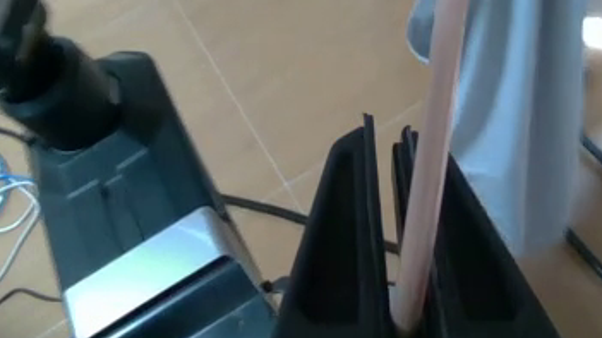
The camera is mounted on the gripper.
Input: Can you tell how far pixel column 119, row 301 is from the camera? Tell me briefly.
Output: About 44.6 centimetres from the camera.
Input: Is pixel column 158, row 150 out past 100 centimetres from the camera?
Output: nope
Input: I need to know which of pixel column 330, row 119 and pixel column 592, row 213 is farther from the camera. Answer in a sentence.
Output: The farther one is pixel column 330, row 119.
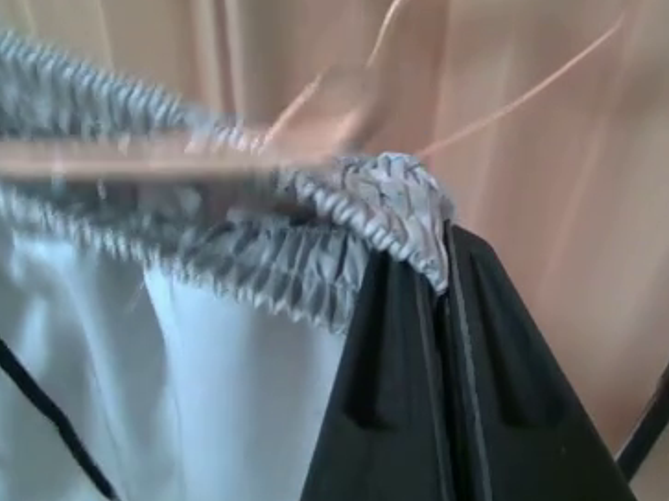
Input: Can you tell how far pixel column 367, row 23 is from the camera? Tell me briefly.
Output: About 67.9 centimetres from the camera.
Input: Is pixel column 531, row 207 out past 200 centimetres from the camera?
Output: nope
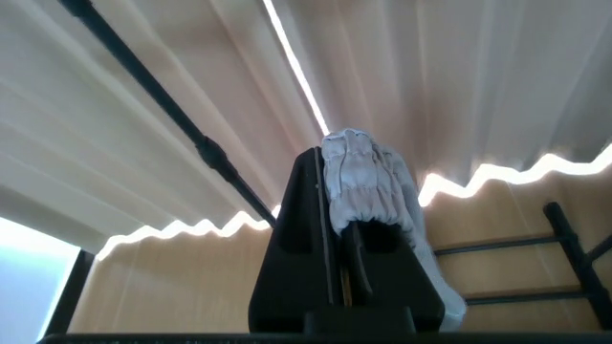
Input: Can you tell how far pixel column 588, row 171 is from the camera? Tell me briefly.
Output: About 104.5 centimetres from the camera.
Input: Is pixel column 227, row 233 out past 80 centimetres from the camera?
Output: yep
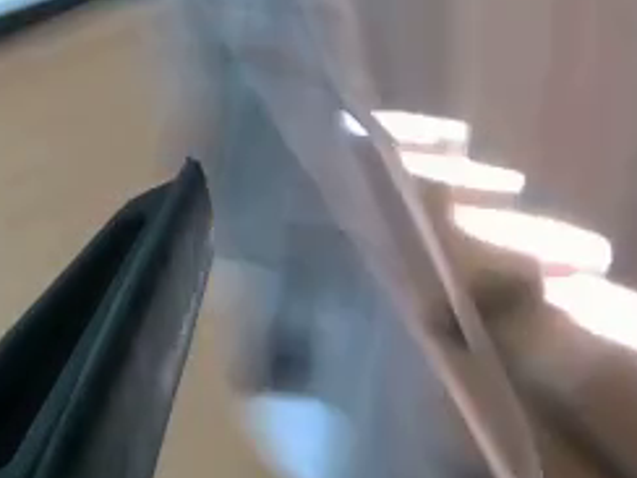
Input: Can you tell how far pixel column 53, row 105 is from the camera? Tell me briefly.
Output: About 186.5 centimetres from the camera.
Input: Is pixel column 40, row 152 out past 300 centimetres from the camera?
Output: nope
